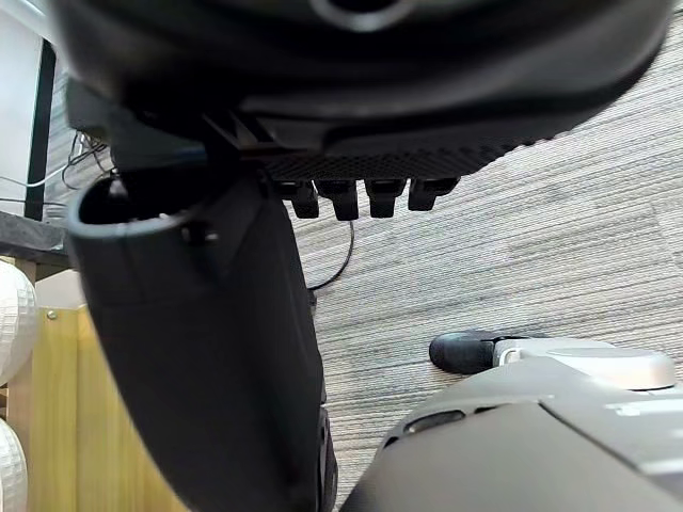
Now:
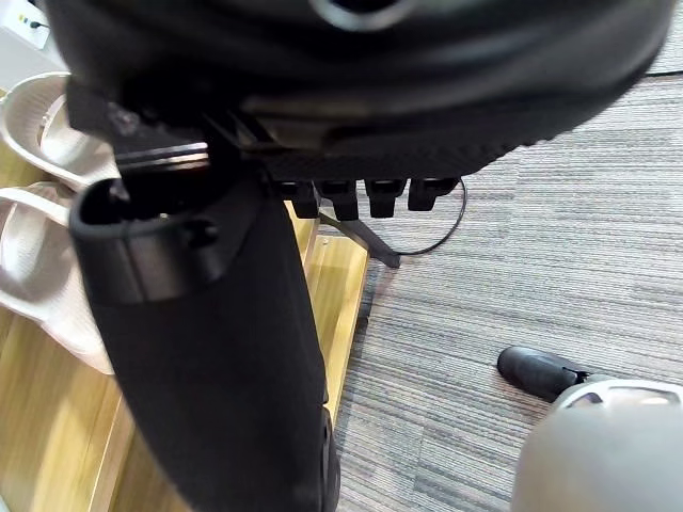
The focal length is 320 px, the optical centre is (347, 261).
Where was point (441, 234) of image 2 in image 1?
[342, 258]
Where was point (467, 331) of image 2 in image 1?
[396, 337]
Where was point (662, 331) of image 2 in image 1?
[543, 276]
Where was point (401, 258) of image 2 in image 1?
[315, 293]
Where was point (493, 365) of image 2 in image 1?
[428, 360]
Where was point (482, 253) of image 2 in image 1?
[382, 263]
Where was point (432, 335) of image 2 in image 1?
[368, 354]
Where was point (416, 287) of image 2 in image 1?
[338, 314]
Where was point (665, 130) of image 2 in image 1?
hidden
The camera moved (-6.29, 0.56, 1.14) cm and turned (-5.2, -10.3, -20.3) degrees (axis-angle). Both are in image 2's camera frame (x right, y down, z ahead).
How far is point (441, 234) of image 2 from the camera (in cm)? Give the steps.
In image 1: (342, 258)
Lens distortion: small
Without the rotation = (342, 258) rotated by (5.2, 10.3, 20.3) degrees = (406, 238)
Parallax in x = 406 − 441 = -35 px
Pixels from centre = 406 − 347 = 59 px
Depth = (focal length × move right − pixels from centre × move ahead) / parallax = (320 × (-6.29) − 59 × 1.14) / (-35) = (-2012.8 − 67.26) / (-35) = -2080.06 / (-35) = 59.4 cm
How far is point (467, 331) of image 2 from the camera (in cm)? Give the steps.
In image 1: (396, 337)
Lens distortion: small
Without the rotation = (396, 337) rotated by (5.2, 10.3, 20.3) degrees = (429, 332)
Parallax in x = 429 − 467 = -38 px
Pixels from centre = 429 − 347 = 82 px
Depth = (focal length × move right − pixels from centre × move ahead) / parallax = (320 × (-6.29) − 82 × 1.14) / (-38) = (-2012.8 − 93.48) / (-38) = -2106.28 / (-38) = 55.4 cm
